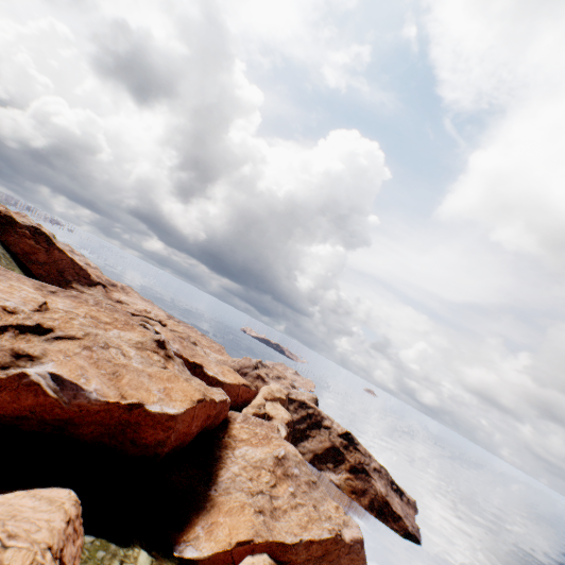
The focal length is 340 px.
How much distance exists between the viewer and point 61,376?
29.9 m

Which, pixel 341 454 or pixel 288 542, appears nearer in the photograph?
pixel 288 542

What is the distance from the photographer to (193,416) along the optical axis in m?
41.7

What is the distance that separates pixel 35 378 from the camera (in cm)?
2731

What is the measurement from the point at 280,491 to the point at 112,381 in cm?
2567

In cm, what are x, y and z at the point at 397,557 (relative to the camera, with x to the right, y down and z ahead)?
(1864, 4478, 5947)

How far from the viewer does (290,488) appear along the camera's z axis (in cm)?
4638

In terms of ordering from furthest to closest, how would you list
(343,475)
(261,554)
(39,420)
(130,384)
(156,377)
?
(343,475) → (156,377) → (130,384) → (261,554) → (39,420)

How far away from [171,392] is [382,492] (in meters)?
53.6

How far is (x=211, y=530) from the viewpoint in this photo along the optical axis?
35.4 metres

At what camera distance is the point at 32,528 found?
20.9 metres

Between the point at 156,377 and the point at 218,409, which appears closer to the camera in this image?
the point at 156,377

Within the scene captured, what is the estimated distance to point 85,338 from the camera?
40209mm

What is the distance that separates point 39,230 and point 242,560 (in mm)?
64678

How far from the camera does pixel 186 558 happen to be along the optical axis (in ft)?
106

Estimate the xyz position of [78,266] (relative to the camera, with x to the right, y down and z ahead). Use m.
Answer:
(-44.05, -3.59, 71.14)

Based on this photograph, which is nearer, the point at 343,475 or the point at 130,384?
the point at 130,384

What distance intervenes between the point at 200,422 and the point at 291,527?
1559 cm

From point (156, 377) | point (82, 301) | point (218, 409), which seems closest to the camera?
point (156, 377)

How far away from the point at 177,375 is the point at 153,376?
432cm

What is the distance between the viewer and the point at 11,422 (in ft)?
92.7

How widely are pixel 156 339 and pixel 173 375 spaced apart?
14184 millimetres

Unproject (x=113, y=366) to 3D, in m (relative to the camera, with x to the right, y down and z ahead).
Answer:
(-20.27, 9.99, 40.37)
